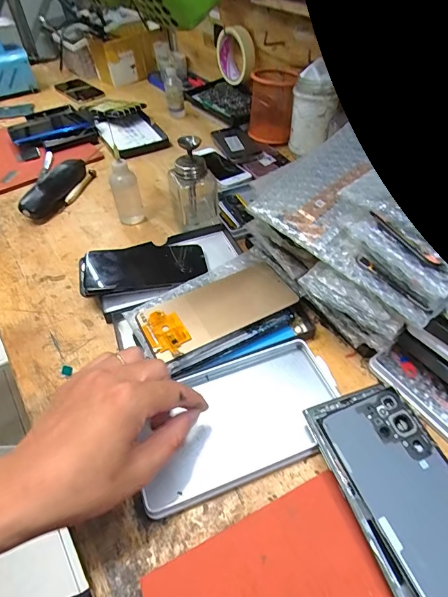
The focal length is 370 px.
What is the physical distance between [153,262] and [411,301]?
288 mm

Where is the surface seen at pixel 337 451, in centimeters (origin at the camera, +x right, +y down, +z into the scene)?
(8.7, 11.7, 28.7)

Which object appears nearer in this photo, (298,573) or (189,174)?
(298,573)

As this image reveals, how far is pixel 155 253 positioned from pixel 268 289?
15.8cm

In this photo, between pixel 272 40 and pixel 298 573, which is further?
pixel 272 40

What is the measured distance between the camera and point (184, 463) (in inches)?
11.96

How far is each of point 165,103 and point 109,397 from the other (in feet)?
2.11

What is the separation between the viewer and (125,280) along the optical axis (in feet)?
1.40

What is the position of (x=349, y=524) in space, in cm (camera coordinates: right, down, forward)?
(8.9, 16.1, 26.6)

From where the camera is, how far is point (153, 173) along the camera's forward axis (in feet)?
1.99

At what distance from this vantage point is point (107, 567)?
263 mm

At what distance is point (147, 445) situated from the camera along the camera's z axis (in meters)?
0.25

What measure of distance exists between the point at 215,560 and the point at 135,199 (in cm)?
41.7

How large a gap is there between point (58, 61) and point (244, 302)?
83.4 cm

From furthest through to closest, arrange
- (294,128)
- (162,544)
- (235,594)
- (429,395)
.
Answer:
(294,128), (429,395), (162,544), (235,594)

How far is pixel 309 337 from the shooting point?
0.38 metres

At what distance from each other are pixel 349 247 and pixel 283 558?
0.24m

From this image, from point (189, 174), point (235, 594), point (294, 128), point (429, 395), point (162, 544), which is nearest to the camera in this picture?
point (235, 594)

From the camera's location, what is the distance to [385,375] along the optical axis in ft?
1.12

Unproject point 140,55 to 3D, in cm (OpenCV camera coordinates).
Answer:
(-17.9, -52.4, 80.8)

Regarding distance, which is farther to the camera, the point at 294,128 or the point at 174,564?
the point at 294,128

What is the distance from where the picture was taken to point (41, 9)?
1254mm

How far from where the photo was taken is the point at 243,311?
37.7 cm
